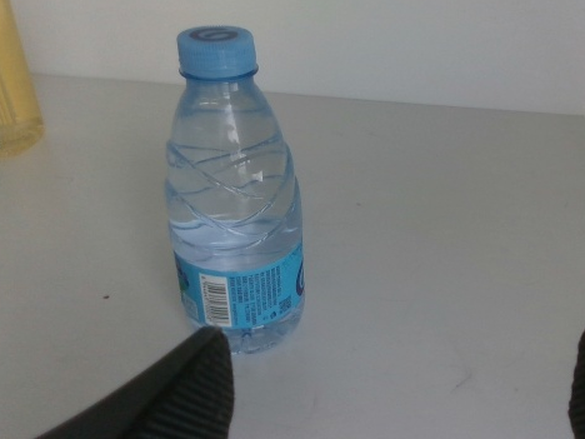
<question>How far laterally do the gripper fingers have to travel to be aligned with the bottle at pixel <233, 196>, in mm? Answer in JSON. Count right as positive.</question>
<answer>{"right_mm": -70}</answer>
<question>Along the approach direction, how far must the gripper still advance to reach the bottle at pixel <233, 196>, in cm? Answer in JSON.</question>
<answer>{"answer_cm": 13.8}</answer>
